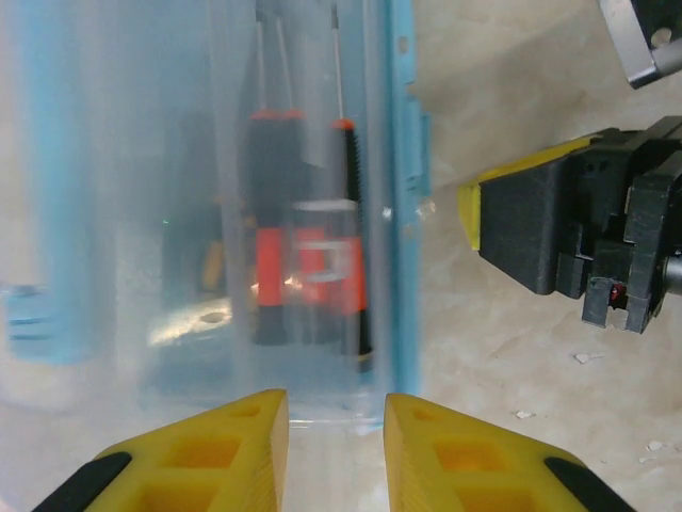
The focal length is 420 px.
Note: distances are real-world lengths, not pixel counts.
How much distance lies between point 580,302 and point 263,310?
195mm

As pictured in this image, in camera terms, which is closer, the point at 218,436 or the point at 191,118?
the point at 218,436

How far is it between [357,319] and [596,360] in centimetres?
15.0

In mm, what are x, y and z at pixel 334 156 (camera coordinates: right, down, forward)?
(0, -62, 253)

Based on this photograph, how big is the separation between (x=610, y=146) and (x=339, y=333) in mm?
168

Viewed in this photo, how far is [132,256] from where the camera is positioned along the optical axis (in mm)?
277

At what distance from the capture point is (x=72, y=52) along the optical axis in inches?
10.40

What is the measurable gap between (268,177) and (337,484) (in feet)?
0.687

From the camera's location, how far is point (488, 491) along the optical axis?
0.192 feet

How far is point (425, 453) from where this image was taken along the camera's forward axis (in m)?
0.067

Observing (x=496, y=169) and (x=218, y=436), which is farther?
(x=496, y=169)

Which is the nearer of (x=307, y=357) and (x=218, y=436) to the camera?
(x=218, y=436)

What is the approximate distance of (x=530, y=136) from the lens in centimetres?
24.5

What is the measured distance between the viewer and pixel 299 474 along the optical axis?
0.934 ft

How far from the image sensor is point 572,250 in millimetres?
171

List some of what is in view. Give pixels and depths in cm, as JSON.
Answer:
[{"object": "lid", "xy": [213, 213], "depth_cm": 26.7}]

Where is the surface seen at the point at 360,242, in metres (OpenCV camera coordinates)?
(0.016, -0.010, 0.253)

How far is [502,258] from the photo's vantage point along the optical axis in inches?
7.54
